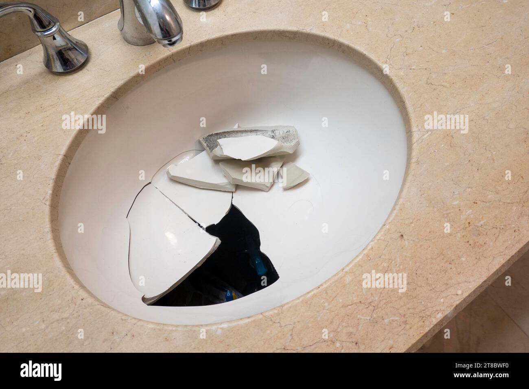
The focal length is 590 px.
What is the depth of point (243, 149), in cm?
72.9
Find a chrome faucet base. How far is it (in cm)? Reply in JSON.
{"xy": [63, 51], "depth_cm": 68.7}
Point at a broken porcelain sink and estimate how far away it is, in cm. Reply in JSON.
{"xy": [280, 215], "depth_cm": 72.9}
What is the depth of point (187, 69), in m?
0.733
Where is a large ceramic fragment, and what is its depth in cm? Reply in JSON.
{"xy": [163, 244], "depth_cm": 71.1}
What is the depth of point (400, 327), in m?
0.549
